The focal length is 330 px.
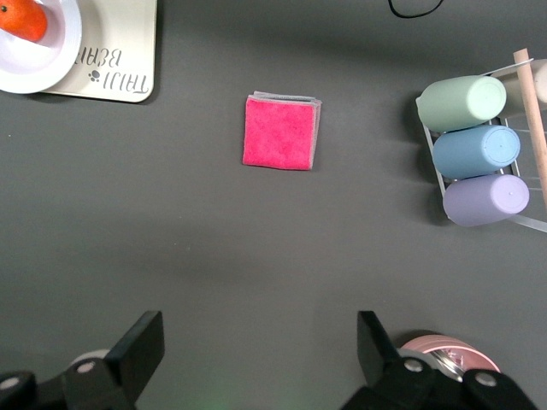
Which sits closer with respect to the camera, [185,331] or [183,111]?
[183,111]

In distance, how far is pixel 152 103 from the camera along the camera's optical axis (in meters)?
0.58

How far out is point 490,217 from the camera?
17.80 inches

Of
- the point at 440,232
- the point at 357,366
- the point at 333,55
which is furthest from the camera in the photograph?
the point at 357,366

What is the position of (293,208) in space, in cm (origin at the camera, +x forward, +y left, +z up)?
(60.1, -3.2, -0.5)

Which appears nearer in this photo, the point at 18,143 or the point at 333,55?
the point at 333,55

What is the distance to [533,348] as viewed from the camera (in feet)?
2.06

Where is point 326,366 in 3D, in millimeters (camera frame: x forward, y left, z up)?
(653, -99, -317)

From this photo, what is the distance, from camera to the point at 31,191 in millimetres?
615

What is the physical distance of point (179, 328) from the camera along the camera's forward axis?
0.65 metres

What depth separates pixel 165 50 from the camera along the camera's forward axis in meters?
0.56

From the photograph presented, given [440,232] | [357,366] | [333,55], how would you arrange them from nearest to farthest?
1. [333,55]
2. [440,232]
3. [357,366]

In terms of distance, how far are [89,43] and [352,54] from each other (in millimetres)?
451

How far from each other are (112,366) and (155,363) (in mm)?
32

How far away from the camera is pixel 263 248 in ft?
2.02

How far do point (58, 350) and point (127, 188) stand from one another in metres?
0.37

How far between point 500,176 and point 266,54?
0.40 m

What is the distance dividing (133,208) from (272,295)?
0.31 metres

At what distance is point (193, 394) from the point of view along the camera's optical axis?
675 millimetres

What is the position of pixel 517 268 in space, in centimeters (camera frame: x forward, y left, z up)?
(60.4, -44.5, -11.5)

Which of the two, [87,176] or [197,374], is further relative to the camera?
[197,374]

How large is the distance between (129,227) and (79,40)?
33.5 centimetres

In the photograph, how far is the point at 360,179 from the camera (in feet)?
1.93
